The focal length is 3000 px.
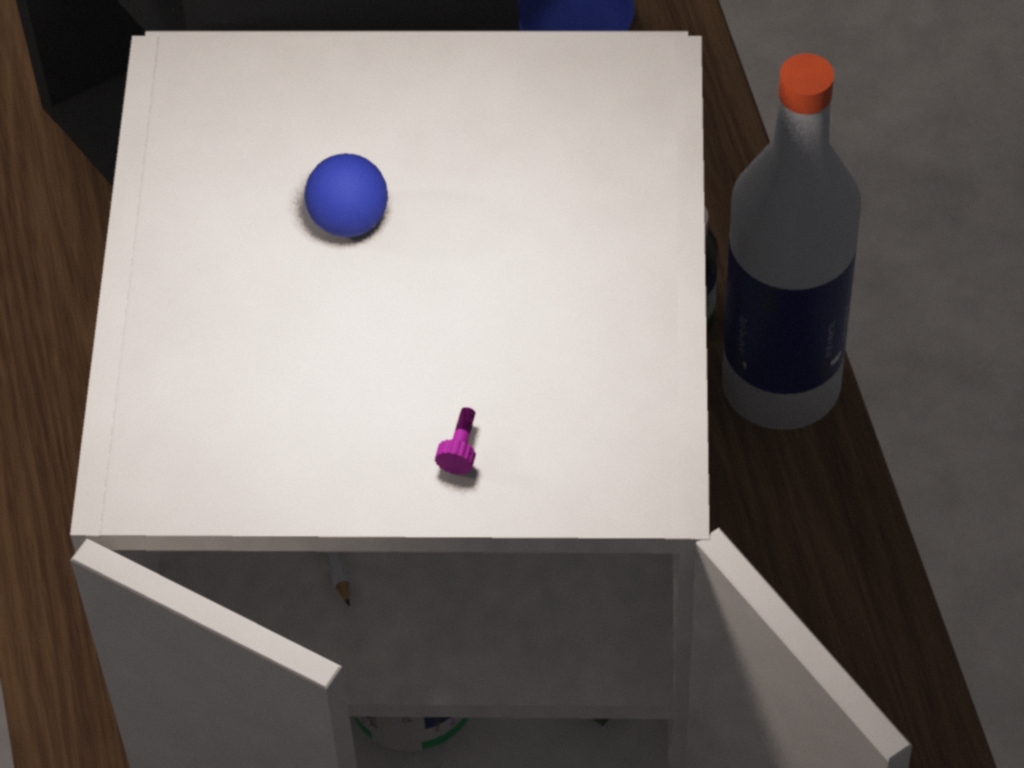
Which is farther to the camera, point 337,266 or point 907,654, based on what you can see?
point 907,654

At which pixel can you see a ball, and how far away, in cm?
(346,195), 151.3 cm

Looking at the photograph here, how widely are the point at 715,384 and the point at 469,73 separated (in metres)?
0.383

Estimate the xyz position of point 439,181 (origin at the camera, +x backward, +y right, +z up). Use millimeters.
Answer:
(-1564, -38, 105)

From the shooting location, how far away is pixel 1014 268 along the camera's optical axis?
10.045ft

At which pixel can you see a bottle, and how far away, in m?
[791,262], 1.749 m

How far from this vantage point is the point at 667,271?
1528 millimetres

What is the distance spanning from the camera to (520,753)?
5.759 ft

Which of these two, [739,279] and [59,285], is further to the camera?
[59,285]

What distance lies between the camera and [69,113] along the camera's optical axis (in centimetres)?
203.3

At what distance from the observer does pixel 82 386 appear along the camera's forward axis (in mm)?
1927

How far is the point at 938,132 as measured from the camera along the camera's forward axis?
10.381ft

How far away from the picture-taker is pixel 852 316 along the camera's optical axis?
9.952 feet

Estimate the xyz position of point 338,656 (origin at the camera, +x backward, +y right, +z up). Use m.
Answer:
(-1.601, -0.093, -0.145)

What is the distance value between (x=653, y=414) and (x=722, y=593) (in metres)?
0.098

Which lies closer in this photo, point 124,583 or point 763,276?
point 124,583

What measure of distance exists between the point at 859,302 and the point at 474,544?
5.400 feet

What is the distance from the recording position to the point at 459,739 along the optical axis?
5.779ft

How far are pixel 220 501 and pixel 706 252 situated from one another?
0.508 m
